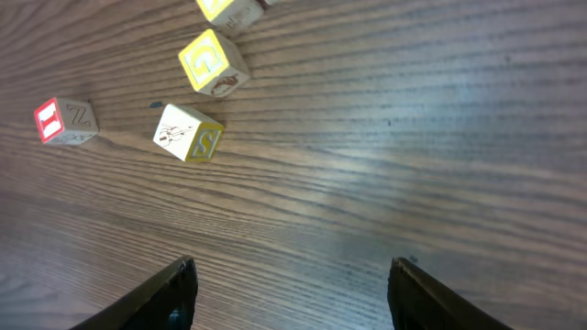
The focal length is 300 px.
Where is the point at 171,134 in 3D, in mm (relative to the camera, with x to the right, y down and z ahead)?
(-79, -20, 198)

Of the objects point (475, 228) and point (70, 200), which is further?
point (70, 200)

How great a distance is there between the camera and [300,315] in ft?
0.661

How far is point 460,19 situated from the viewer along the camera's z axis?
0.164 meters

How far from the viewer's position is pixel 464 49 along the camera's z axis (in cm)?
16.4

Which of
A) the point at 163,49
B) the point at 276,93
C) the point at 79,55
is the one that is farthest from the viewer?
the point at 79,55

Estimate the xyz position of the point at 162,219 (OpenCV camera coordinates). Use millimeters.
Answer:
(-104, 45, 241)

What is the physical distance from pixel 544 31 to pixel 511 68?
22 mm

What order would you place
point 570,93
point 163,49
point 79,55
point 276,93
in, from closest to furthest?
point 570,93, point 276,93, point 163,49, point 79,55

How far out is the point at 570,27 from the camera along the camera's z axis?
0.147 m

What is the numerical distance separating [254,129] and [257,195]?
4.7 centimetres

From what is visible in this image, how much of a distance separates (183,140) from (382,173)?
129mm

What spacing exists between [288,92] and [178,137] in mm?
79

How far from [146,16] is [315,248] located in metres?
0.228

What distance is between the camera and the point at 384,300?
182 millimetres

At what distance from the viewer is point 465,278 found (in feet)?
0.544

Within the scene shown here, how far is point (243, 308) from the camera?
0.217 meters

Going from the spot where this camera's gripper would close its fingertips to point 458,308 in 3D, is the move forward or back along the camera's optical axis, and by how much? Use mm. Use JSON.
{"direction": "back", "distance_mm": 33}

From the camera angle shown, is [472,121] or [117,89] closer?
[472,121]

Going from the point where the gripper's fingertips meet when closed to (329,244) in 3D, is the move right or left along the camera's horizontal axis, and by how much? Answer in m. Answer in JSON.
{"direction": "right", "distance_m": 0.025}

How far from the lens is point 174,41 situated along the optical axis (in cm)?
23.3

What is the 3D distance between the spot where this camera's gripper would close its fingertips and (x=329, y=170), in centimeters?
10.5

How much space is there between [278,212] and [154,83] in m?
0.147

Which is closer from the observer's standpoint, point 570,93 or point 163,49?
point 570,93

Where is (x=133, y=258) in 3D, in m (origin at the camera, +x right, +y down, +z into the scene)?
(-0.135, 0.082, 0.253)

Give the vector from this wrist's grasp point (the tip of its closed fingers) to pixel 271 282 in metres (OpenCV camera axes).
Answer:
(-0.014, 0.049, 0.114)

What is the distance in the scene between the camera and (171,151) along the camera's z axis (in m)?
0.199
